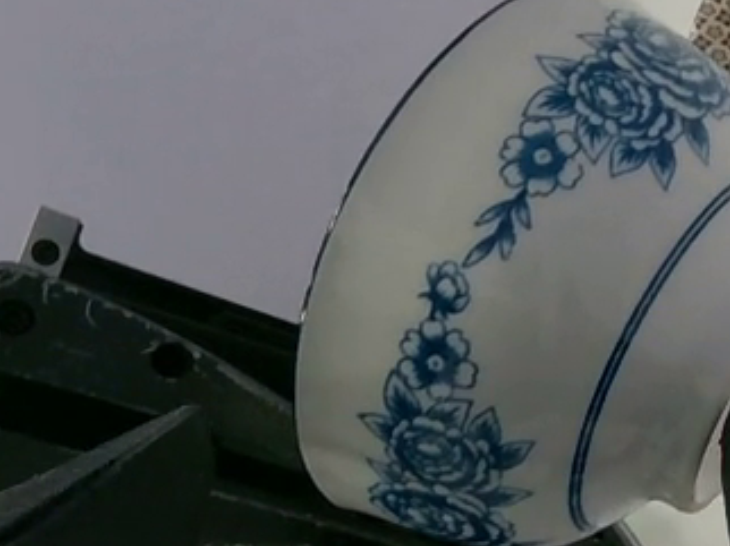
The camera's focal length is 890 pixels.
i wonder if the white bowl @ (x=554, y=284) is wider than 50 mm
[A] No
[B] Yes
B
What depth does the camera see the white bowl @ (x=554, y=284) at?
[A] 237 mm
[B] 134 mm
B
